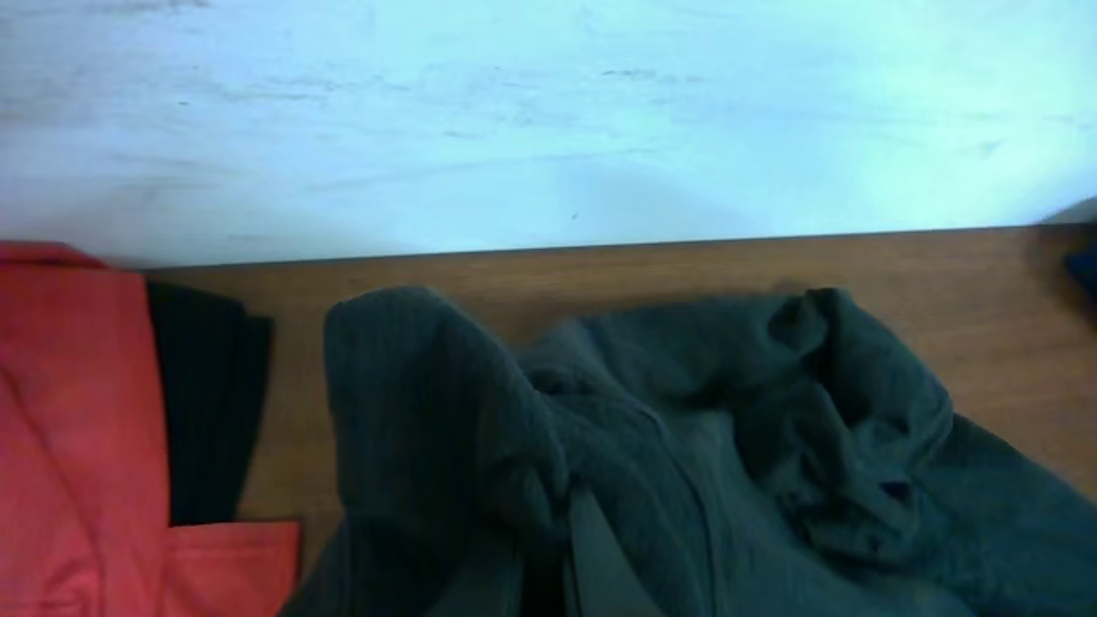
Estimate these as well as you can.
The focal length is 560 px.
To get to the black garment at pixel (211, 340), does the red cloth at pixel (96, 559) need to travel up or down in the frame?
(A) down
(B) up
B
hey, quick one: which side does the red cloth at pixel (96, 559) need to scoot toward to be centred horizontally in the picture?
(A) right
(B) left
A
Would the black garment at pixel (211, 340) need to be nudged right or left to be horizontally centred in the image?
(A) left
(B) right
B
